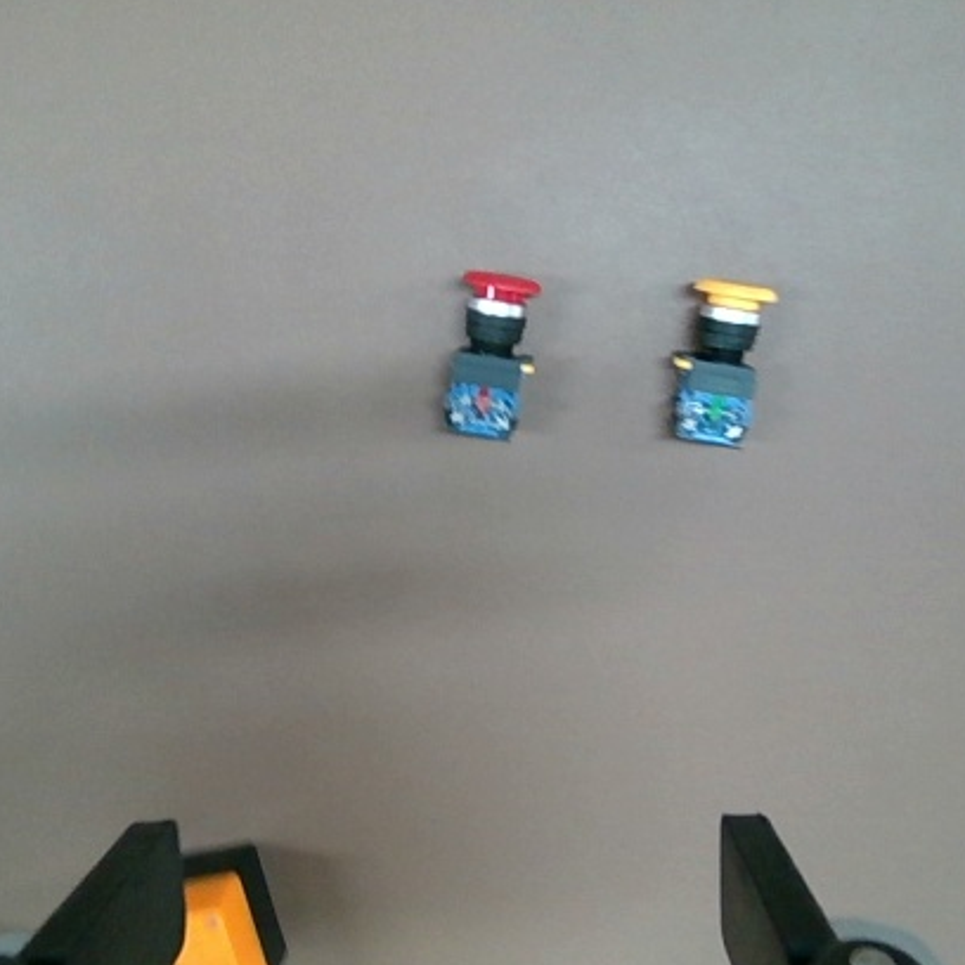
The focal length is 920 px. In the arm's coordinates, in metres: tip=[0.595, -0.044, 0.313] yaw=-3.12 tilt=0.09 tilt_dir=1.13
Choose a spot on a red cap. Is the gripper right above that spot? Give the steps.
Red cap: pixel (493, 285)
Spot straight below the gripper: (509, 495)
Offset right in the image ≈ -0.006 m
Offset up in the image ≈ 0.105 m
Image right, in the arm's axes = (cos(yaw), sin(yaw)) = (cos(-3.12), sin(-3.12)) = (-1.000, -0.022)
Image up, in the arm's axes = (-sin(yaw), cos(yaw)) = (0.022, -1.000)
Move = offset right × image right + offset up × image up = -0.006 × (-1.000, -0.022) + 0.105 × (0.022, -1.000) = (0.008, -0.105) m
Goal = tip + move = (0.595, -0.044) + (0.008, -0.105) = (0.603, -0.149) m
Length of the move = √(0.008² + (-0.105)²) = 0.105 m
Lined up (within 0.02 m)? 0.105 ≥ 0.02, so no
